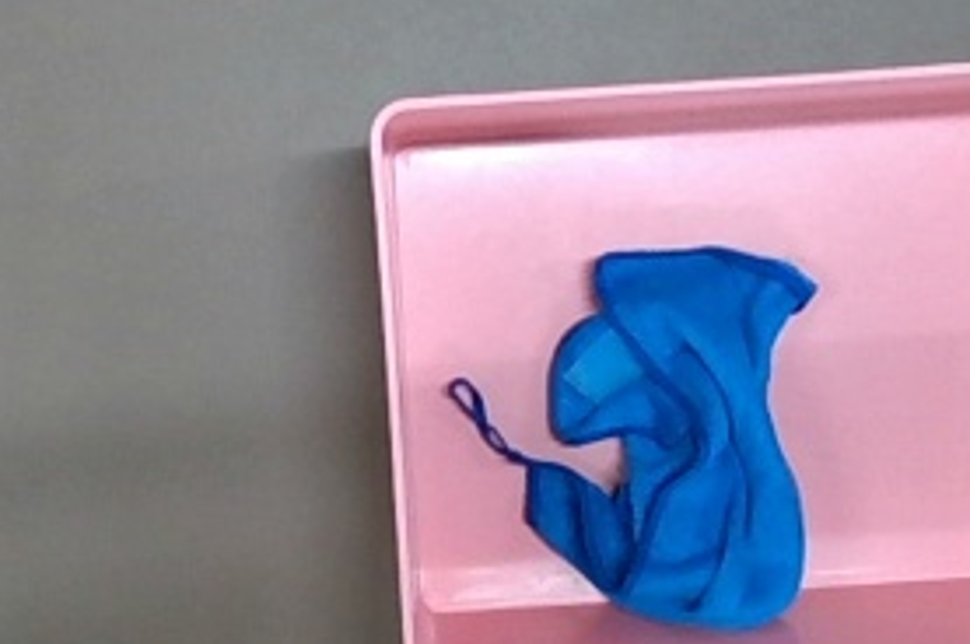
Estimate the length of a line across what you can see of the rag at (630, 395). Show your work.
Real size ≈ 15.8 cm
Edges: (624, 608), (634, 255)
Size in the image = sqrt((634 - 624)^2 + (608 - 255)^2) = 353 px
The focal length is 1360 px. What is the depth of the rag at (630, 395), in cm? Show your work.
Distance = focal length * real size / size in the image = 1360 * 15.8 / 353 = 60.9 cm
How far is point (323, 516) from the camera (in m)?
0.635
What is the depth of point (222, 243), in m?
0.615
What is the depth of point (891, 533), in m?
0.633
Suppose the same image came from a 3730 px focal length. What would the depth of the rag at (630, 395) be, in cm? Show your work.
Distance = focal length * real size / size in the image = 3730 * 15.8 / 353 = 167.0 cm
